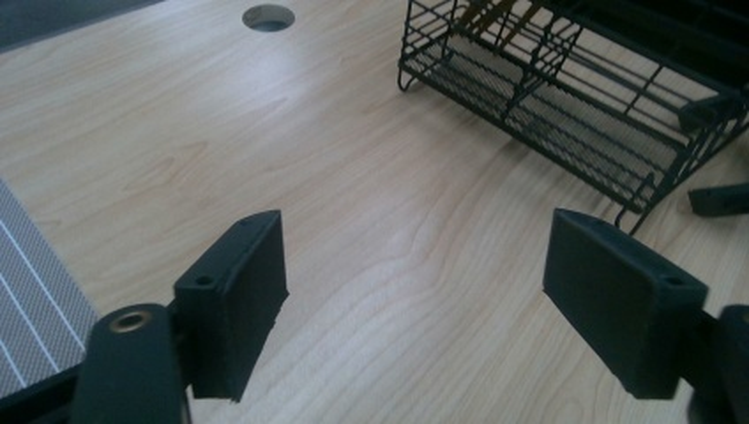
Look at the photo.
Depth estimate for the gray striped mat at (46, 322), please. That's 195 millimetres.
